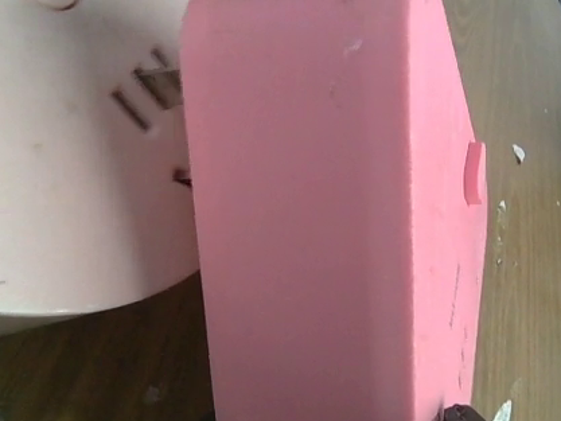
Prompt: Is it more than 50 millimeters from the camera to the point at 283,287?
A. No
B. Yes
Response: B.

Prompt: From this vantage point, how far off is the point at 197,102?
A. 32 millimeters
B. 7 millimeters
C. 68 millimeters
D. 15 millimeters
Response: C.

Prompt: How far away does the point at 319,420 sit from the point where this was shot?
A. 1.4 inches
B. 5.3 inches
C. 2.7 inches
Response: C.

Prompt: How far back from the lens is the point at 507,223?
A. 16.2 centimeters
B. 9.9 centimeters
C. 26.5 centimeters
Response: C.

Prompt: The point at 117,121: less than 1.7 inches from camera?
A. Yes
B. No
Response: B.

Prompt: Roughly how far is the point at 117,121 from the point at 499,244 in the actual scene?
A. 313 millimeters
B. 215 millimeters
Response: B.

